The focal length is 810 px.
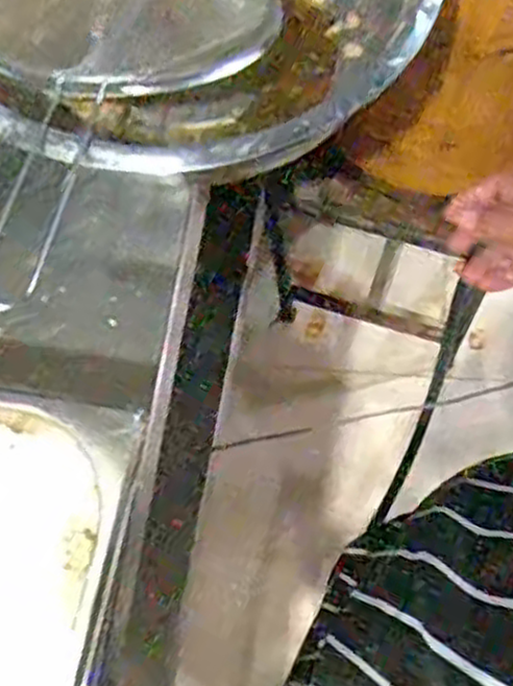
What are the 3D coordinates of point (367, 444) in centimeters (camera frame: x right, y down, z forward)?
(17.6, 15.8, 126.5)

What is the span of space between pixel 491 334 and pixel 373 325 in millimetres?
203

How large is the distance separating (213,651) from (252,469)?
266 millimetres

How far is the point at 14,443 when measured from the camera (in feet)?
1.480

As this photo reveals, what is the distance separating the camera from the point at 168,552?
4.083ft

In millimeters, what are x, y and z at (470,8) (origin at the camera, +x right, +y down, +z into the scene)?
(184, -287, 666)

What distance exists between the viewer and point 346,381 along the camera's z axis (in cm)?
131.5

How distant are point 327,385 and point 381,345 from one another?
11.0 centimetres

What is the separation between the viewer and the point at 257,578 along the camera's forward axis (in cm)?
127.6

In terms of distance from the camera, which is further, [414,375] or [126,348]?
[414,375]

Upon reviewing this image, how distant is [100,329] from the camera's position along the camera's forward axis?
54.9 centimetres

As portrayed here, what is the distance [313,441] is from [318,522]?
0.130 metres

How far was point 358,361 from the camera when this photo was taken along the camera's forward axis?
130.7cm

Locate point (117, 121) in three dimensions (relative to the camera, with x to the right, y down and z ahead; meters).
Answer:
(-0.100, -0.161, 0.600)

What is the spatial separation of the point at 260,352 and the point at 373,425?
0.217 meters

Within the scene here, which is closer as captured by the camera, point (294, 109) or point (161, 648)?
point (294, 109)

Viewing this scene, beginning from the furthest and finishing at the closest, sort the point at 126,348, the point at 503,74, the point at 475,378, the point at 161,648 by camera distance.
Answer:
the point at 475,378
the point at 161,648
the point at 503,74
the point at 126,348

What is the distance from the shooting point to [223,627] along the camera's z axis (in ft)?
4.080

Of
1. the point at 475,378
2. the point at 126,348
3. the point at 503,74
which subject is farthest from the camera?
the point at 475,378

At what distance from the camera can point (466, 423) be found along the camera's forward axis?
4.043ft

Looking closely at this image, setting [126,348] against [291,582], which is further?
[291,582]

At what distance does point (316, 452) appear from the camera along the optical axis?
4.187 ft

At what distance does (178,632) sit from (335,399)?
1.362 ft
